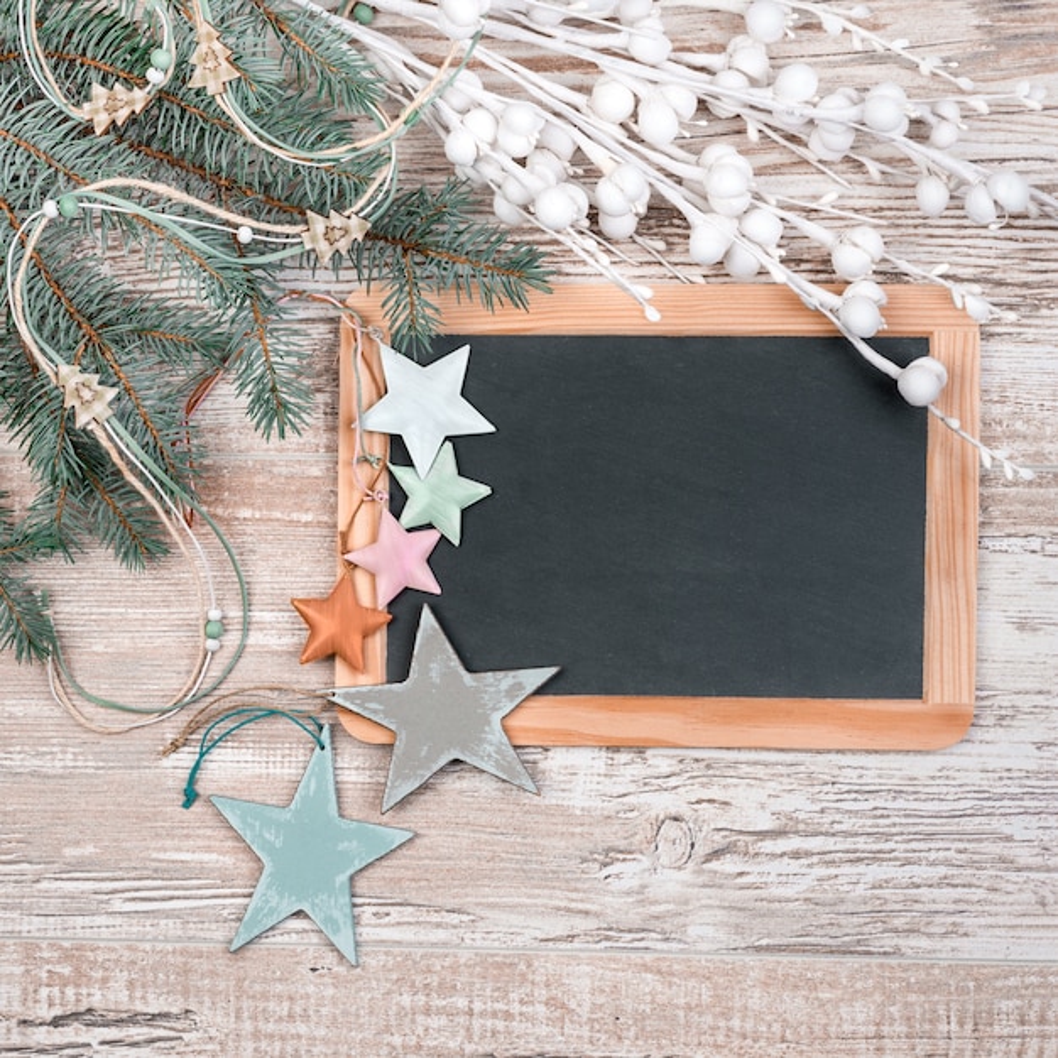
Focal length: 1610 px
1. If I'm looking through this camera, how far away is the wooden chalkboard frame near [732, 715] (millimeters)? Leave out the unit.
655
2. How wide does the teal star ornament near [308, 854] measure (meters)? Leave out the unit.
0.077
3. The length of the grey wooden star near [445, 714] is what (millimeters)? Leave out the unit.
89
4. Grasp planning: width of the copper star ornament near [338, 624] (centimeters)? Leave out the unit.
3.6
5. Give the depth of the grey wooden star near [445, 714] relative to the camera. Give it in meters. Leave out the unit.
0.655
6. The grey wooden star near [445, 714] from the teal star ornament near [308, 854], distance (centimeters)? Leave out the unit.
8.2
